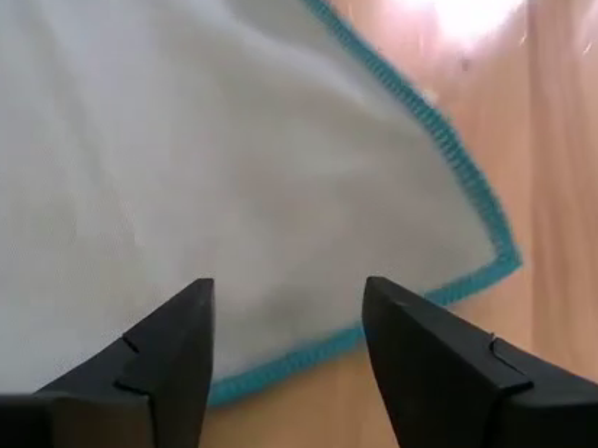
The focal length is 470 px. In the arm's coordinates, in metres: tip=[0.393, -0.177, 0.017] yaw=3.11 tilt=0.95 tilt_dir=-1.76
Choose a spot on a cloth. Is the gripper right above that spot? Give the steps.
Cloth: pixel (83, 131)
Going straight down, the gripper lands at: (266, 333)
Offset right in the picture ≈ -0.058 m
Offset up in the picture ≈ 0.061 m
Picture right, in the arm's axes = (cos(yaw), sin(yaw)) = (cos(3.11), sin(3.11)) = (-1.000, 0.032)
Picture up, in the arm's axes = (-sin(yaw), cos(yaw)) = (-0.032, -1.000)
Move = offset right × picture right + offset up × picture up = -0.058 × (-1.000, 0.032) + 0.061 × (-0.032, -1.000) = (0.056, -0.063) m
Goal = tip + move = (0.393, -0.177) + (0.056, -0.063) = (0.449, -0.240) m
Distance to move = √(0.056² + (-0.063)²) = 0.084 m
Lined up (within 0.02 m)? 0.084 ≥ 0.02, so no
